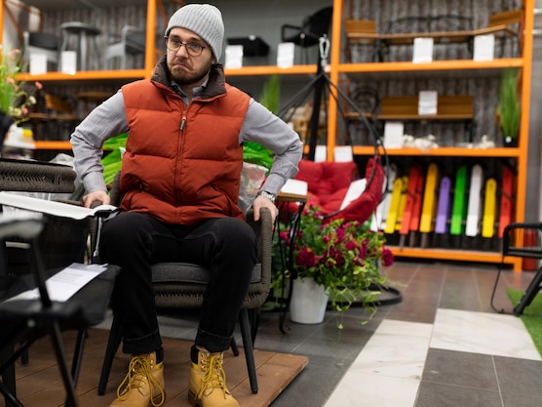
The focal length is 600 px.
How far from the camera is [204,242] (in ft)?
5.59

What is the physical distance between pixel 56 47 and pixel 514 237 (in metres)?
5.67

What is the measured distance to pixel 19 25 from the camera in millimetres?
7872

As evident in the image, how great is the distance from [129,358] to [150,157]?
0.78 m

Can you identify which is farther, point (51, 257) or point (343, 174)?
point (343, 174)

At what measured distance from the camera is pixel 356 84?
689cm

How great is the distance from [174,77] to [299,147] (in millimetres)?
502

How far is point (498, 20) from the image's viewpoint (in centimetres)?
609

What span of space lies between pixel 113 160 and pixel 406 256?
4.22 m

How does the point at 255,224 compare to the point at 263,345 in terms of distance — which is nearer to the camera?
the point at 255,224

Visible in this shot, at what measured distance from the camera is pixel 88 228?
1833 millimetres

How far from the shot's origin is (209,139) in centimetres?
180

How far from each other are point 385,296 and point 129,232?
8.14ft

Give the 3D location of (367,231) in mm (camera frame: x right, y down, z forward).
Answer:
(499, 147, 3132)

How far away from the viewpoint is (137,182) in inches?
71.5

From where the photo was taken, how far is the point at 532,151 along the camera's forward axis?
20.4 feet

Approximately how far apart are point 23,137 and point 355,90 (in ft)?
11.9

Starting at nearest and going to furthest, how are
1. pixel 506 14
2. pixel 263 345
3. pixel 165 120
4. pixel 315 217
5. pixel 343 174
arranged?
1. pixel 165 120
2. pixel 263 345
3. pixel 315 217
4. pixel 343 174
5. pixel 506 14

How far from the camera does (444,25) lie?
6.68m

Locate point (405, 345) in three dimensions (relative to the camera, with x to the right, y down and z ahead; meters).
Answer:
(0.57, 0.61, 2.56)

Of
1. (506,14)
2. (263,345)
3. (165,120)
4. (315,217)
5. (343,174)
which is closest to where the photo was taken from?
(165,120)

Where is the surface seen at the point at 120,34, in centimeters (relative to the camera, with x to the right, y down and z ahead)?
(-195, -218, 781)

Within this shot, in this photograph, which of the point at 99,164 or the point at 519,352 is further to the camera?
the point at 519,352
